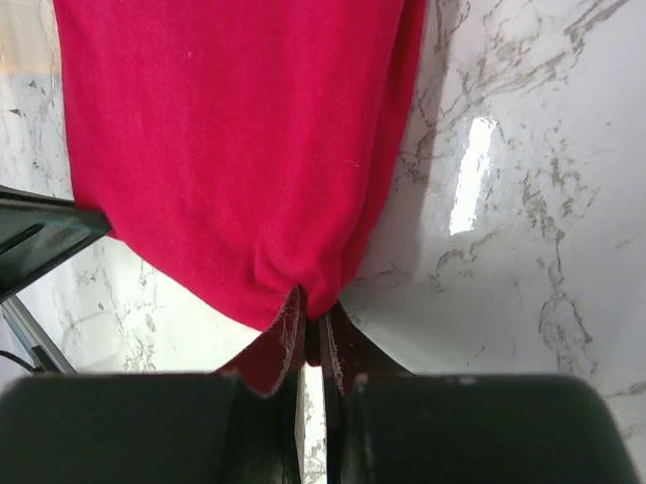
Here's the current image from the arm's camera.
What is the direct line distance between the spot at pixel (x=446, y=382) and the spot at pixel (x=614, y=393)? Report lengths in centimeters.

Approximately 9.0 centimeters

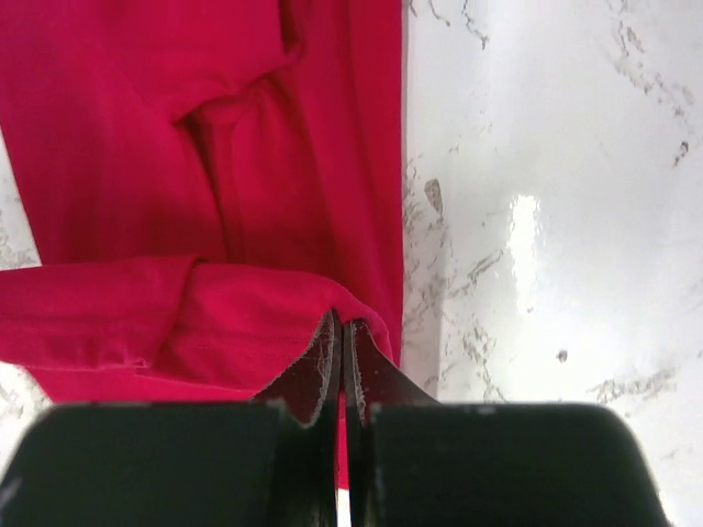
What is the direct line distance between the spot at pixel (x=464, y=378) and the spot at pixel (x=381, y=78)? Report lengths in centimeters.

Approximately 14.4 centimeters

